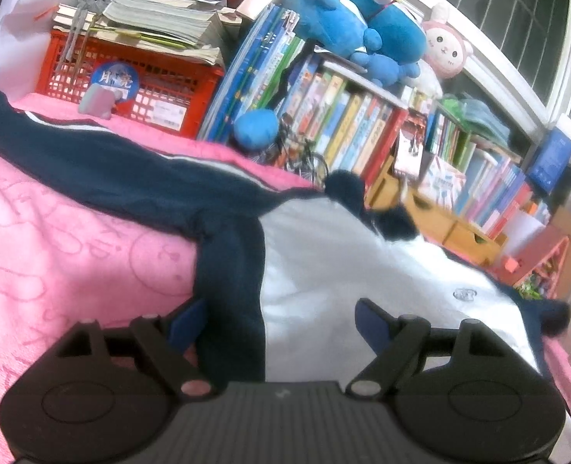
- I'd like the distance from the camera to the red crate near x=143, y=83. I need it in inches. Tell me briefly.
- Around 15.8 in.
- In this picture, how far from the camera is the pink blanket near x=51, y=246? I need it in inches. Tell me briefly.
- Close to 5.2 in.
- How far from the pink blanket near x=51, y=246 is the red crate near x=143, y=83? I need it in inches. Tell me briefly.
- Roughly 15.2 in in a straight line.
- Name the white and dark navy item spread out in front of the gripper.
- a piece of clothing
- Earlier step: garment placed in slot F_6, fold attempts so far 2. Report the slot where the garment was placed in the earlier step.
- slot F_6
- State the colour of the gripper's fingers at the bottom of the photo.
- The gripper's fingers are black.
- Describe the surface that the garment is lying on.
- It is lying on a pink, soft-looking fabric such as a bedspread.
